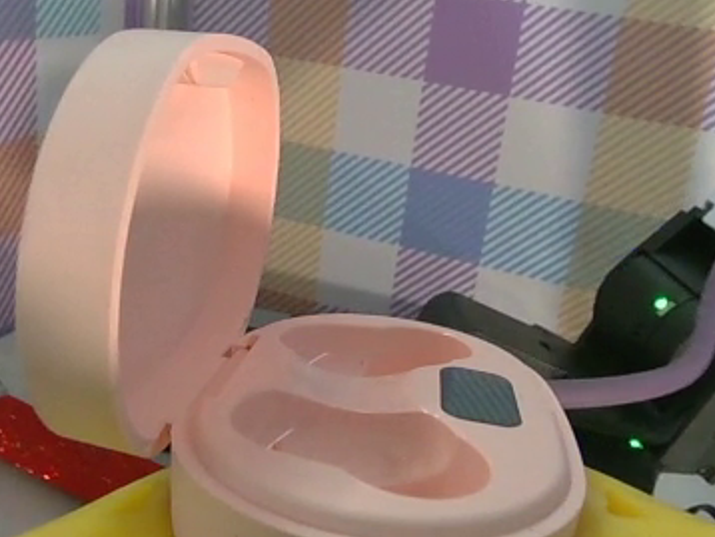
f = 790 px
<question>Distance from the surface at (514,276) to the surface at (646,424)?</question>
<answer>20.5 inches</answer>
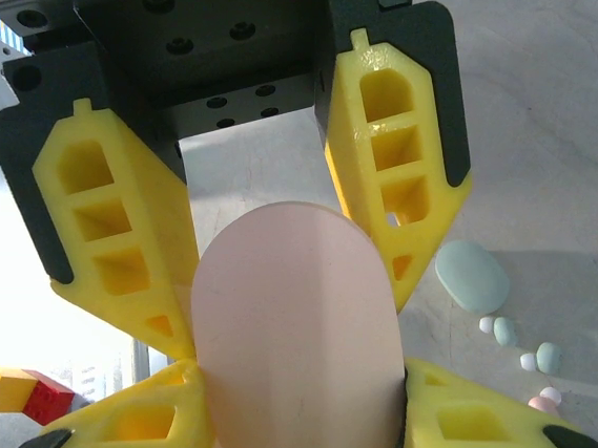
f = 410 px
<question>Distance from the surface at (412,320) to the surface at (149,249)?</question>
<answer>11.0 inches</answer>
